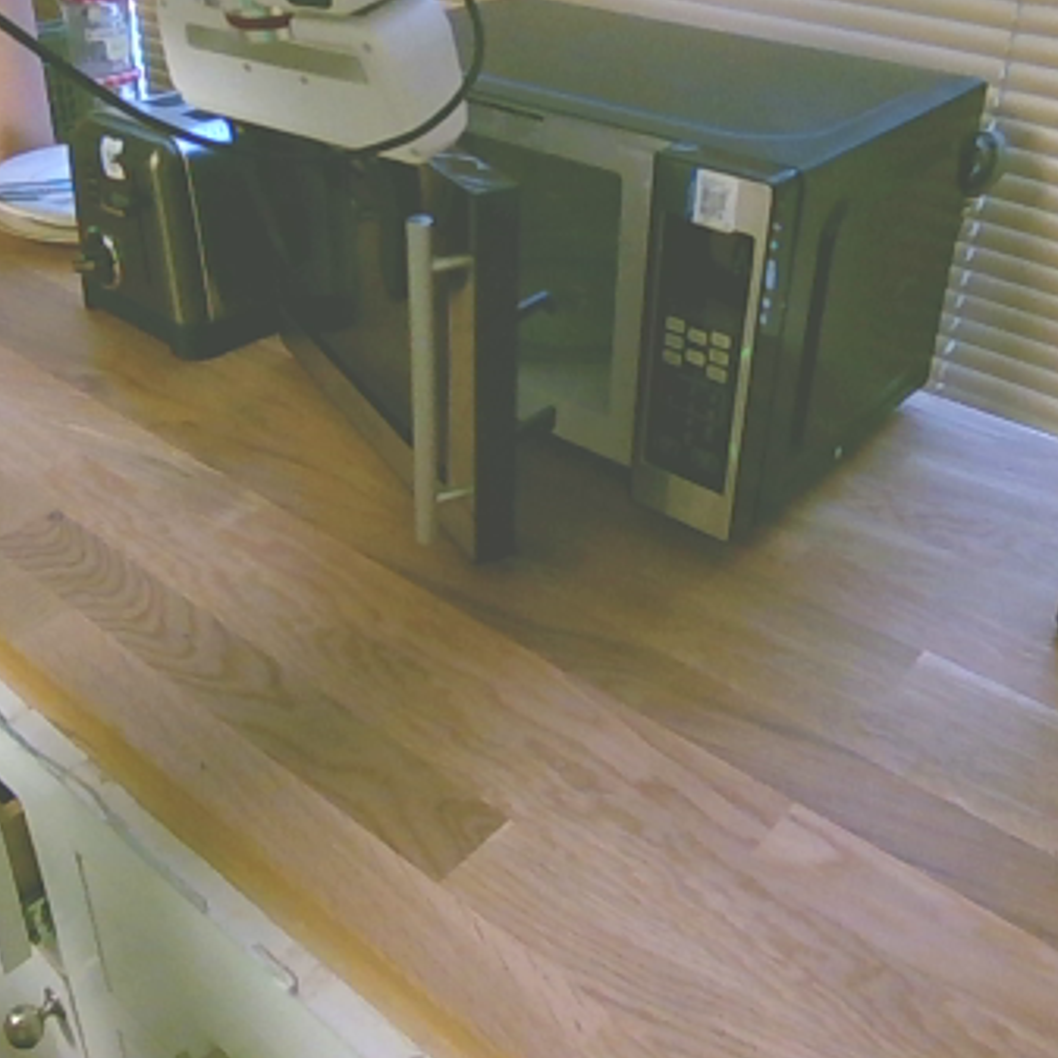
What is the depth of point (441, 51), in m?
0.587
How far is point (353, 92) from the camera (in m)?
0.608
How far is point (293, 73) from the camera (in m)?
0.631
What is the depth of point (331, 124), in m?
0.633
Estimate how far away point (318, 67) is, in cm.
61.6
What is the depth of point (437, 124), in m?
0.596
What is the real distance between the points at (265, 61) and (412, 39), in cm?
10.4
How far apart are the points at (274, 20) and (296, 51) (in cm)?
2.2
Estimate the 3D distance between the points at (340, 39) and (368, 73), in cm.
2.1
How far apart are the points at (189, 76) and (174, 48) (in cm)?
1.7
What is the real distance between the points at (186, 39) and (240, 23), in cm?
7.6
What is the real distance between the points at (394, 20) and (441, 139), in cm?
6.1
